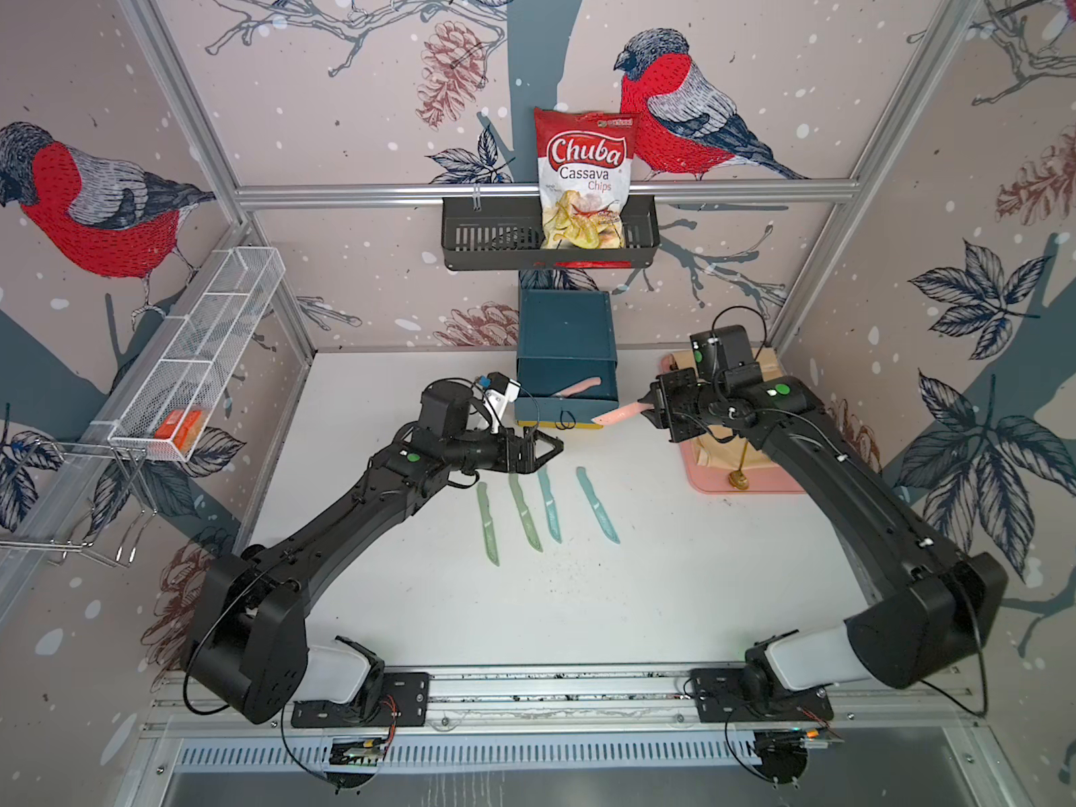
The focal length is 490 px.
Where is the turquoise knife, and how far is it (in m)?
(585, 480), 0.991 m
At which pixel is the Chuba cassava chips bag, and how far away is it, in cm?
(585, 159), 83.5 cm
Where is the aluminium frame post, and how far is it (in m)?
(217, 158), 0.876 m
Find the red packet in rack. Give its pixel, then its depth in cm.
(179, 427), 64.9 cm
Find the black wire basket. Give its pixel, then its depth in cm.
(482, 232), 95.8 cm
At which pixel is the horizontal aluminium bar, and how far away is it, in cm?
(243, 188), 94.4 cm
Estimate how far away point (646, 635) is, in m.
0.809
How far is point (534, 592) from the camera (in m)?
0.858
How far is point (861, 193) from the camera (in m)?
0.943
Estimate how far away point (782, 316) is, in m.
1.195
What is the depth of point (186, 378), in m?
0.759
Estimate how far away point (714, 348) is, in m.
0.611
